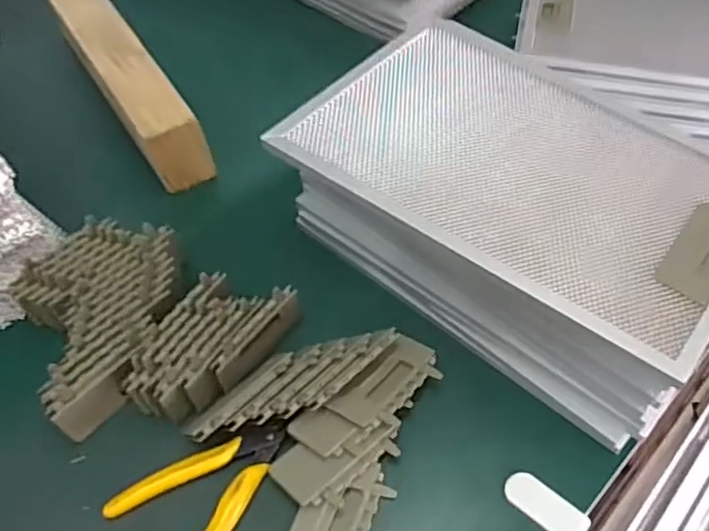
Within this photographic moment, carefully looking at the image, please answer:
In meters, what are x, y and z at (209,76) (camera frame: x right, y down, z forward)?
(-0.135, -0.184, 0.701)

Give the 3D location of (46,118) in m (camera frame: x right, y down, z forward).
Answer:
(-0.348, -0.167, 0.867)

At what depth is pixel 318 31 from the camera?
81.4 cm

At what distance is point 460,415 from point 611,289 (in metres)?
0.152

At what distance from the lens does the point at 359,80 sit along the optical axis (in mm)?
540

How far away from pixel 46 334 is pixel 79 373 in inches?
3.96

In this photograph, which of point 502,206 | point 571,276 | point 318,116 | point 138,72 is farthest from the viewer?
point 138,72

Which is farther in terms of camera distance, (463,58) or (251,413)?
(463,58)

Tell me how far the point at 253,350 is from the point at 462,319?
158mm

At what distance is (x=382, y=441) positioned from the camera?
0.450 meters

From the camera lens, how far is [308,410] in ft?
1.519

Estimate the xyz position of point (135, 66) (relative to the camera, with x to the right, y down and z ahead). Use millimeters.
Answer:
(-189, -177, 655)

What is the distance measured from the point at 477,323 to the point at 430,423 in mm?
84

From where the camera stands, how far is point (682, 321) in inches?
14.48

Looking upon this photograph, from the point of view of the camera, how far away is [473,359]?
49.9 cm

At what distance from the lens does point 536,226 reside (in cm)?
43.6

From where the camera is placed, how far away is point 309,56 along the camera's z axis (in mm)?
777

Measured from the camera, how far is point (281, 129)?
50.2 cm

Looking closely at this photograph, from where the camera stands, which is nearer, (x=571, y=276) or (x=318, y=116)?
(x=571, y=276)

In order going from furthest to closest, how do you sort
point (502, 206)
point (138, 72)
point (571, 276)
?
point (138, 72)
point (502, 206)
point (571, 276)

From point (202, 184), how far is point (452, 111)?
0.259m

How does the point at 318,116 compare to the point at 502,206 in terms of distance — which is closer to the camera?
the point at 502,206

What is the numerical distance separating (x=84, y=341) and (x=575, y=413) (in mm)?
348
